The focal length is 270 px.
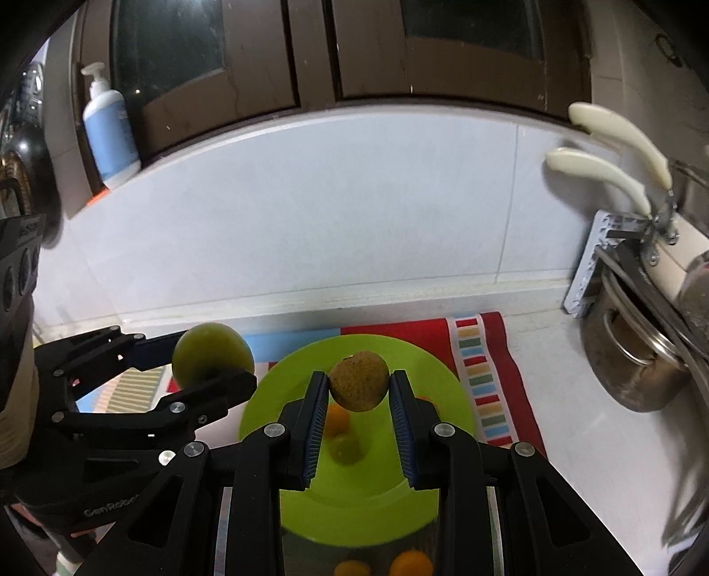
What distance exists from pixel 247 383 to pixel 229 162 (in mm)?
207

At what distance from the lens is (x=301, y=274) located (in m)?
0.305

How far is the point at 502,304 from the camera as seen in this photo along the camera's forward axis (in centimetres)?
32.1

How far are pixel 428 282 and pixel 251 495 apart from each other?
29.8 centimetres

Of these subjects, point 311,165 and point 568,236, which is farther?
point 568,236

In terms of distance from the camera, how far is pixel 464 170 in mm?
229

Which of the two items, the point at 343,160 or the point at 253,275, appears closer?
the point at 343,160

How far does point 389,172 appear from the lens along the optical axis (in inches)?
9.14

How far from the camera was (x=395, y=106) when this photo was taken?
0.220 m

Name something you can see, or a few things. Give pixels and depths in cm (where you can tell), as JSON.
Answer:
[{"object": "soap bottle", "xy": [111, 133]}, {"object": "white tiled wall", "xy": [310, 222], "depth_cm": 26.4}, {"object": "small brown fruit", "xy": [359, 386], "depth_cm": 11.2}]

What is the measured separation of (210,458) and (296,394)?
21.3cm

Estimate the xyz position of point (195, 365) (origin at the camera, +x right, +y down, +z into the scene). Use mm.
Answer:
(-87, 33, 124)

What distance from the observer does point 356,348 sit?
300mm

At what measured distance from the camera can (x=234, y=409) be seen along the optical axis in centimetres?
26.8

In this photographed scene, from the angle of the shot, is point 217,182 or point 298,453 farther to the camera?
point 217,182

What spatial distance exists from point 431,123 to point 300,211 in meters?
0.152

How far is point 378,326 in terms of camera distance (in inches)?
12.86

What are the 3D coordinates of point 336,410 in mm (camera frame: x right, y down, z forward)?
(-20, 95, 230)
